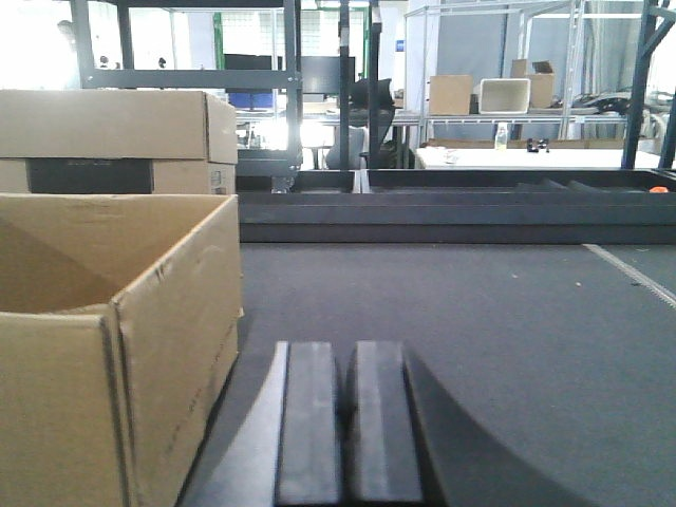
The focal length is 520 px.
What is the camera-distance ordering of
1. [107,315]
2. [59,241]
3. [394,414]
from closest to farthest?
[394,414] → [107,315] → [59,241]

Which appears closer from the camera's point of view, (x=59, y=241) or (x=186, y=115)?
(x=59, y=241)

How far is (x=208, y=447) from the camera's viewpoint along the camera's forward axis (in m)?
0.468

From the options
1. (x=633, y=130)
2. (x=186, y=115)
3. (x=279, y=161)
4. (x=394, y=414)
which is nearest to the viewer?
(x=394, y=414)

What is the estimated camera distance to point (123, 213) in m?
0.591

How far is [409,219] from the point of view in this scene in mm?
1006

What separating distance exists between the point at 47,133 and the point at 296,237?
500mm

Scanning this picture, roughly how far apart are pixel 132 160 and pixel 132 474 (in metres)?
0.786

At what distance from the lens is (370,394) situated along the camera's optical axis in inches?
3.53

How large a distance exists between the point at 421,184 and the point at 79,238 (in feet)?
4.483

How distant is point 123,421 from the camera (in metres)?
0.310

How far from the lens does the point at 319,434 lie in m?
0.081

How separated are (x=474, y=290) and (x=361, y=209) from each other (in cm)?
29.1

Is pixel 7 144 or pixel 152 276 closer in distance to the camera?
pixel 152 276

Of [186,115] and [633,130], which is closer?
[186,115]

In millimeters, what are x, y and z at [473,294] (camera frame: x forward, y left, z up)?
(794, -206, -88)

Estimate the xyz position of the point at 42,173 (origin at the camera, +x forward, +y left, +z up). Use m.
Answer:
(1.012, 0.567, 0.120)

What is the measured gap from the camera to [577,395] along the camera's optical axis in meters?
0.542

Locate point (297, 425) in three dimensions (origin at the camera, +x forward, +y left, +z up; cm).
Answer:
(8.3, 0.6, -3.0)

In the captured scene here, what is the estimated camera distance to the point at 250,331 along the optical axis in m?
0.686

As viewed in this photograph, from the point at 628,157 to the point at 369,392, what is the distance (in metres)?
2.337

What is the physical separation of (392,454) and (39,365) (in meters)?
0.272

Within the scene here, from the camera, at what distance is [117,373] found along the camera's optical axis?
301mm
